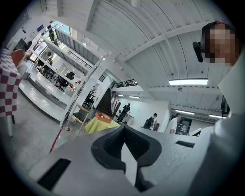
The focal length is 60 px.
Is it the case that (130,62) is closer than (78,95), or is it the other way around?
(78,95)

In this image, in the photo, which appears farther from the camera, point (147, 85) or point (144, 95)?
point (144, 95)

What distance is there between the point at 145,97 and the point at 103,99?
127.03 inches

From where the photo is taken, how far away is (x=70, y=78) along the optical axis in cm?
234.0

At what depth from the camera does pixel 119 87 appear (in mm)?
5870

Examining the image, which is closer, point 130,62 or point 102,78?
point 130,62

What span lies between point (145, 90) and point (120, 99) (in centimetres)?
384.8

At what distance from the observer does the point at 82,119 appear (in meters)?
1.097

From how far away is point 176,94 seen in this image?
7.673 ft

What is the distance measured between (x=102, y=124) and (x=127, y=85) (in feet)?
16.425

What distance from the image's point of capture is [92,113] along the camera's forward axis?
7.966 ft

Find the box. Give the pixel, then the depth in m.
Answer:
(103, 117), 0.941 m

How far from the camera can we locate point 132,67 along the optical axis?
2.369 meters

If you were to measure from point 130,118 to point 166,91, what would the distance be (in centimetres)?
304.3

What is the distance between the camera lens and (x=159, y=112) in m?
3.227

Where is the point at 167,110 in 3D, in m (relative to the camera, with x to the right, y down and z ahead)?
(2.764, 0.823, 3.053)

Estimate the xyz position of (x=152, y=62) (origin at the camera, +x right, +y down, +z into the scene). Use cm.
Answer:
(102.8, -122.1, 169.4)

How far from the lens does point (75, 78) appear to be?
5.367 metres
